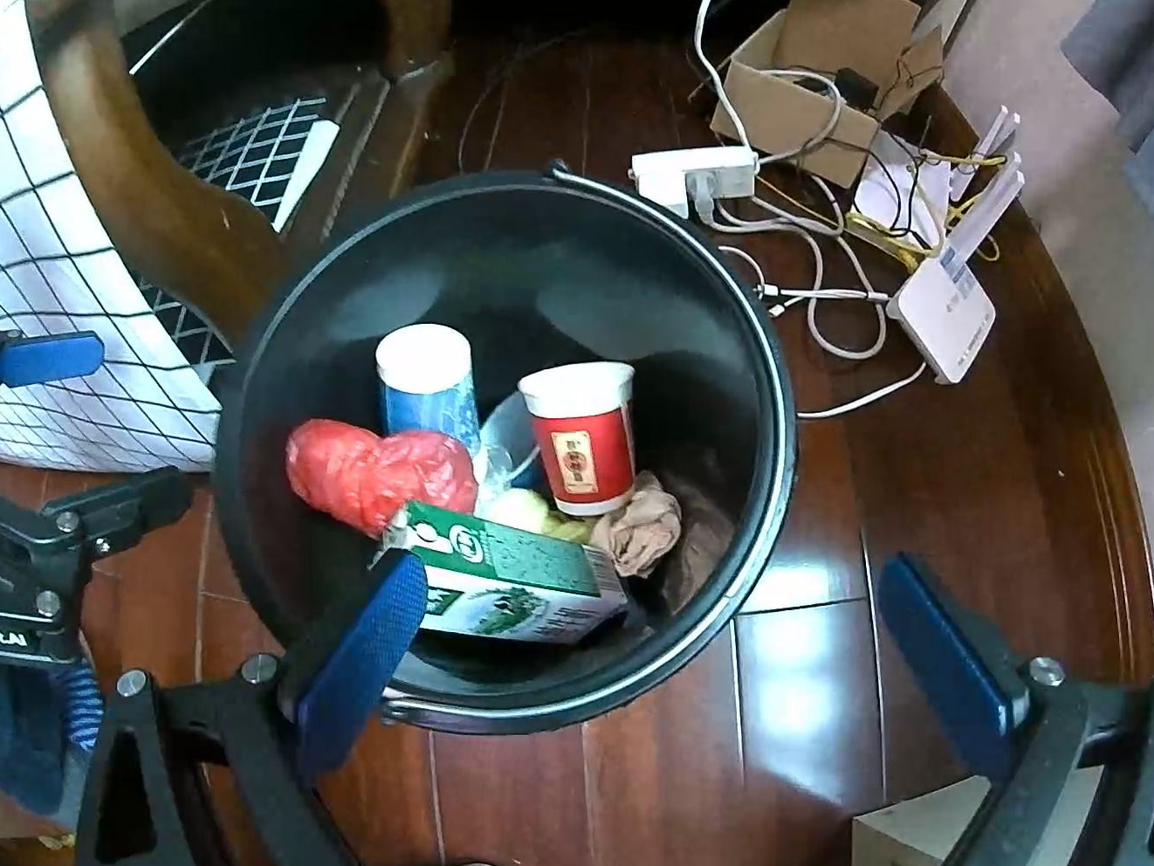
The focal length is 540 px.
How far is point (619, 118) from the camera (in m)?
0.64
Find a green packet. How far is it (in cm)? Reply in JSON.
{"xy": [503, 582], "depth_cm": 22.9}
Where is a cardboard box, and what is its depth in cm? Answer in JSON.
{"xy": [837, 23], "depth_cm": 62.7}
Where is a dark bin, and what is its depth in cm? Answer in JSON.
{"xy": [546, 267], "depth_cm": 28.6}
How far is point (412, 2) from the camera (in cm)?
44.1
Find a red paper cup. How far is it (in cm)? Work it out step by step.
Pixel: (580, 405)
Endpoints: (575, 364), (578, 515)
Size in the image = √((578 − 575)² + (515 − 364)²) = 151 px
True size ≈ 9.1 cm
Distance = focal length × true size / size in the image = 540 × 9.1 / 151 = 32.5 cm
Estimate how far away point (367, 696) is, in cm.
7.4
